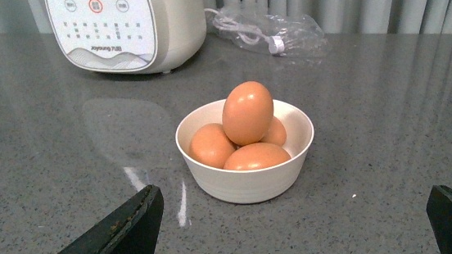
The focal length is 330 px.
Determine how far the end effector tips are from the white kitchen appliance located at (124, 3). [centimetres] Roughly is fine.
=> 40 cm
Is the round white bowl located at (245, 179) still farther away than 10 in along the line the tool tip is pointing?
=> no
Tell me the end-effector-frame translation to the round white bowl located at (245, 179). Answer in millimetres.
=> 21 mm left, 85 mm down and 107 mm forward
